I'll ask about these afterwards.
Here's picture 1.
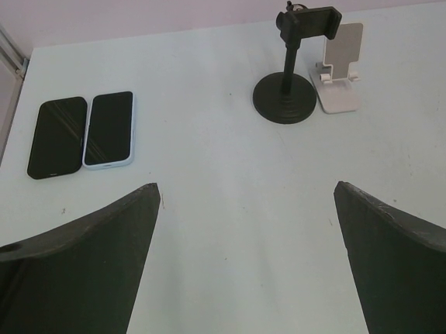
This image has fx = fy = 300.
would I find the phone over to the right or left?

left

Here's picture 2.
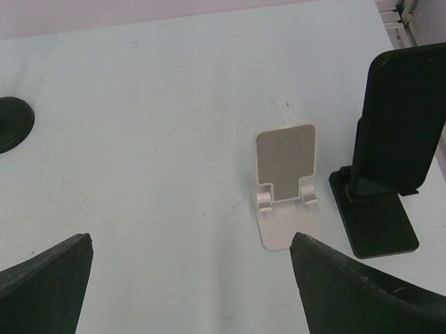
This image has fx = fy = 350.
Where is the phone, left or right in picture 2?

right

